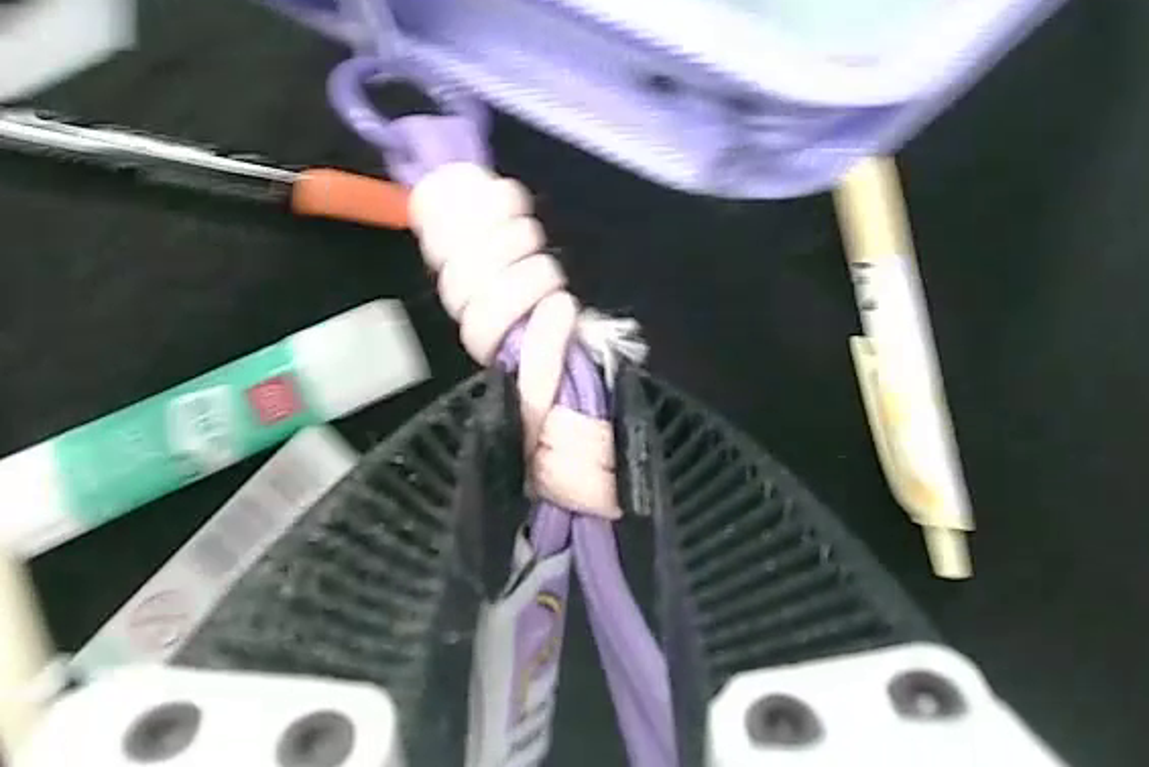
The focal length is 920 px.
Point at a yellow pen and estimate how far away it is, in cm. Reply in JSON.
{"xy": [893, 359], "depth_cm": 22.1}
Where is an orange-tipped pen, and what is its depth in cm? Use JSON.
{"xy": [204, 169], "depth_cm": 21.7}
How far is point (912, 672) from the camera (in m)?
0.077
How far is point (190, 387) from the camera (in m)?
0.183
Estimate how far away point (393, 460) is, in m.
0.102
